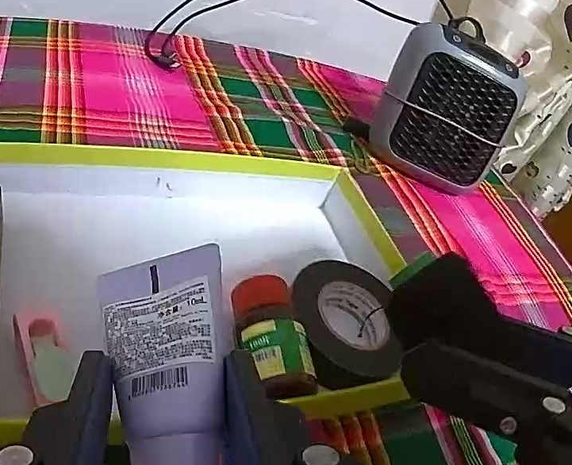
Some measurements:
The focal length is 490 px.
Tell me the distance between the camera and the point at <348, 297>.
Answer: Its depth is about 25.5cm.
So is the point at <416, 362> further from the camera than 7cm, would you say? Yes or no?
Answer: Yes.
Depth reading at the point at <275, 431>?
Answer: 8.9cm or so.
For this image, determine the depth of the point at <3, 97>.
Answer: I'd estimate 30.1cm.
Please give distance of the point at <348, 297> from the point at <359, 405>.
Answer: roughly 6.0cm
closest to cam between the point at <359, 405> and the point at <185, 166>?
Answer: That's the point at <359, 405>.
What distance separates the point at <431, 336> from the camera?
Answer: Maybe 14.7cm.
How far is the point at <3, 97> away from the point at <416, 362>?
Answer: About 32.2cm apart.
